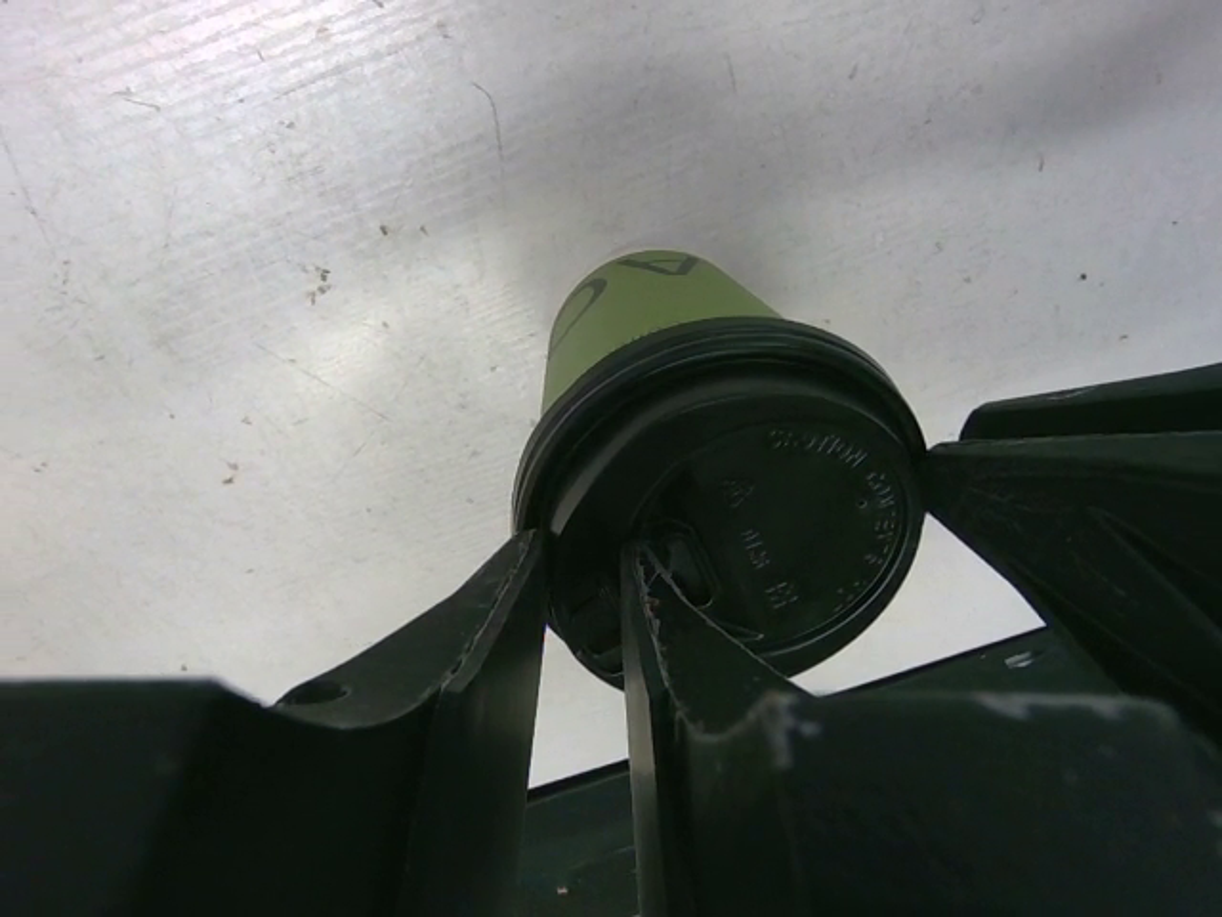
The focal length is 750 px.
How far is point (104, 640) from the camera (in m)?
0.29
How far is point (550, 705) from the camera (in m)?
0.34
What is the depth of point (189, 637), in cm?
29.8
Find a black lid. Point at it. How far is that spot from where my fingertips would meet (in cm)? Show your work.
Where the fingertips would meet: pixel (581, 553), depth ≈ 14.9 cm
Black lid: pixel (753, 447), depth ≈ 14.0 cm
Ahead = object depth − fingertip depth = 14.0 − 14.9 = -0.9 cm
Right of the fingertips ≈ 3.2 cm
Down from the fingertips ≈ -2.1 cm
Straight-line distance = √(ahead² + right² + down²) = √((-0.9)² + 3.2² + (-2.1)²) = 3.9 cm
